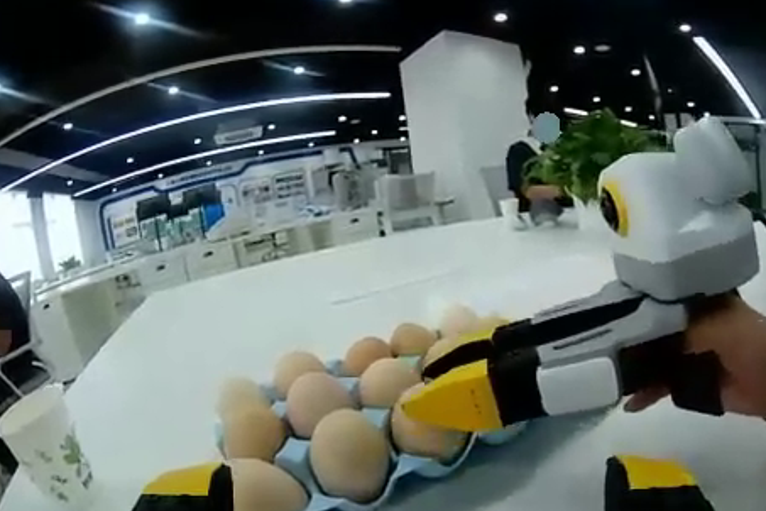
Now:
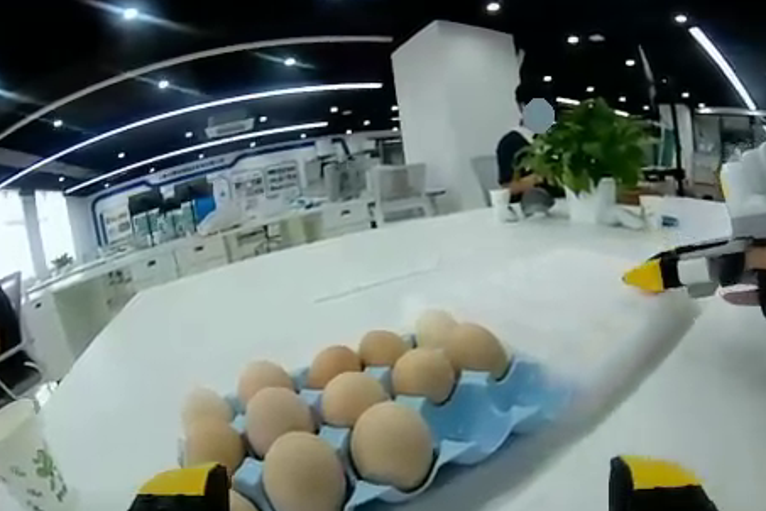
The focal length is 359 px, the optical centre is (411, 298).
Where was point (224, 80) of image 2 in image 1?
[233, 87]
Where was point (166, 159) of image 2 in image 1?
[175, 165]
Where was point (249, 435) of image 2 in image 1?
[290, 419]
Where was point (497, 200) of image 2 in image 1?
[507, 209]
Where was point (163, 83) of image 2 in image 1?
[173, 89]
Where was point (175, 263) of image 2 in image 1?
[184, 267]
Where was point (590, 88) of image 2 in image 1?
[597, 99]
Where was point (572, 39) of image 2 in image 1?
[578, 50]
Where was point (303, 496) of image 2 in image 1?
[349, 470]
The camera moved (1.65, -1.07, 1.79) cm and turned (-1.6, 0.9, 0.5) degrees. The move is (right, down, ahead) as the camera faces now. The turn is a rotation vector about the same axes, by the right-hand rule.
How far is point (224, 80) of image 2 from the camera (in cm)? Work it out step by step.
Same point in image 1: (233, 87)
Lens distortion: too large to triangulate
Estimated depth ≈ 368.2 cm
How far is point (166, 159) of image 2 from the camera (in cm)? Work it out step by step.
Same point in image 1: (175, 165)
Lens distortion: too large to triangulate
Estimated depth ≈ 474.2 cm
